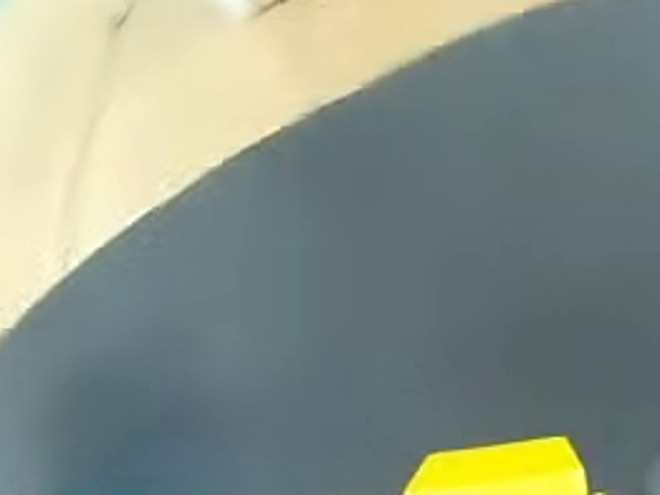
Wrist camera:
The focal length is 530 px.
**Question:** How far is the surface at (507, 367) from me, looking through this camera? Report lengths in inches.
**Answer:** 8 inches.

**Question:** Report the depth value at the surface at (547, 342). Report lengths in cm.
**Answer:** 20 centimetres.

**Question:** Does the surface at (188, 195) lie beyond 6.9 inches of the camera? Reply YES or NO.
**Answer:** YES.

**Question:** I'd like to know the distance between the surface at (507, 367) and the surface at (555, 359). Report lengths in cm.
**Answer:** 2 centimetres.

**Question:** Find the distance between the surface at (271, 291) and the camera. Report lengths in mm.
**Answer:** 265 millimetres.

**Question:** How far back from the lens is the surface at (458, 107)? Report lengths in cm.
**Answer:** 24 centimetres.

